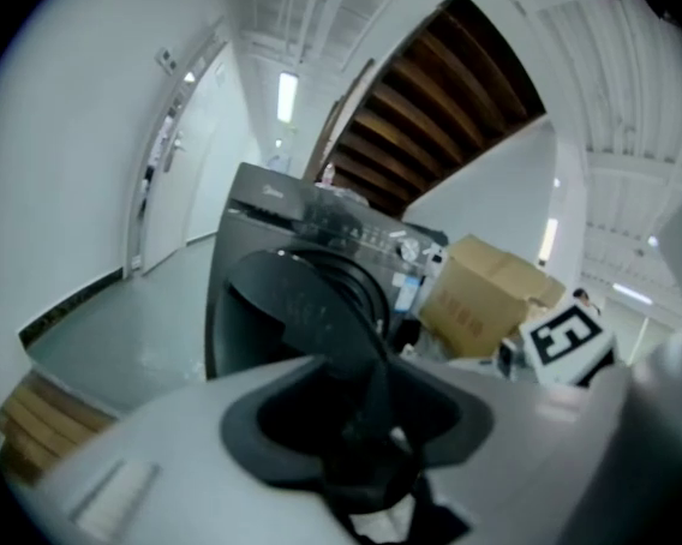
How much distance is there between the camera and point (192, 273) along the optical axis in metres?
1.580

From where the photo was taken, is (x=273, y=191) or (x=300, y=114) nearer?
(x=273, y=191)

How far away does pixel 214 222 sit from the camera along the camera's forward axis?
8.727 ft

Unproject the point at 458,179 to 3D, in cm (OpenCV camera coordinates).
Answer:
(129.4, -104.5, 164.4)

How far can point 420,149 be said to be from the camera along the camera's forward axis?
1520mm

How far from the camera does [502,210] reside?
119.6cm

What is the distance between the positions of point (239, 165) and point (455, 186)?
212.7 centimetres

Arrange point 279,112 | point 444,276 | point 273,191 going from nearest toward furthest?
point 273,191 → point 444,276 → point 279,112

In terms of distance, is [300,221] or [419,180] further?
[419,180]

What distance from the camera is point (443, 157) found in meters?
1.547

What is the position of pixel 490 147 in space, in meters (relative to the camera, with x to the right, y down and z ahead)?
(1.419, -1.216, 1.189)

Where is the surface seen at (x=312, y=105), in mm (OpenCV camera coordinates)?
(-460, -2466, 2082)

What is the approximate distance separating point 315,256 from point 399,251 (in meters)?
0.233

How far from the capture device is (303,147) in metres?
3.468

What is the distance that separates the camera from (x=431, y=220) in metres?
1.970

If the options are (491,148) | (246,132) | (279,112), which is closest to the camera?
(491,148)

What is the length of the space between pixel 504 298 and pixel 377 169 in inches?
72.78

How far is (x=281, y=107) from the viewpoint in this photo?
197.2 centimetres

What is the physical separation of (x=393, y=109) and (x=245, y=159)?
3.015m

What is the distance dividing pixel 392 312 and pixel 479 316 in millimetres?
540

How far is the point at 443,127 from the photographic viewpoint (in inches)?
50.03

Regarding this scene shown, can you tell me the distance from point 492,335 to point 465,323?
0.517 feet

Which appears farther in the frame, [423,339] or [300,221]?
[423,339]
